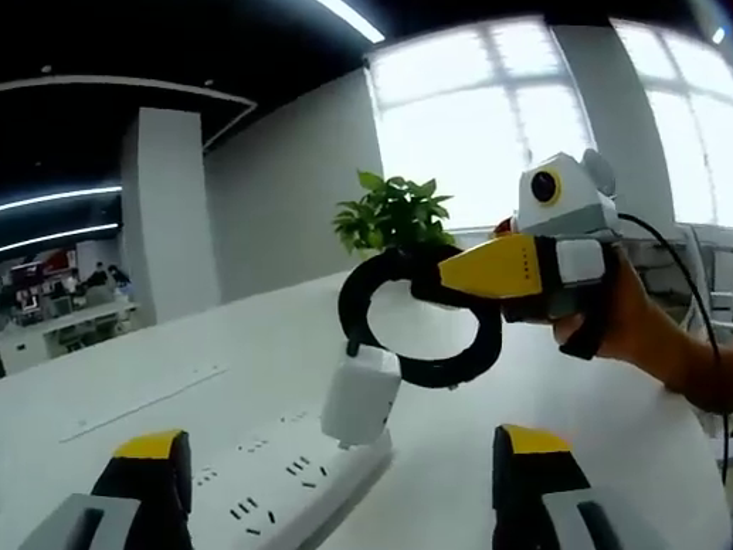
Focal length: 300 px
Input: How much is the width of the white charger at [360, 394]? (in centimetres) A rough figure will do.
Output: Around 3 centimetres, I'd say.
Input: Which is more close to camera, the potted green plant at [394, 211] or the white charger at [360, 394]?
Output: The white charger is nearer.
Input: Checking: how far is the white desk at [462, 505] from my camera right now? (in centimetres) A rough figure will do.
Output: 13 centimetres.
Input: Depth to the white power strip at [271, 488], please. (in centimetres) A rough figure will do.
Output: Roughly 14 centimetres.
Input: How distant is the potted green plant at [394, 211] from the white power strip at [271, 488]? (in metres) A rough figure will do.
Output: About 0.79 metres apart.
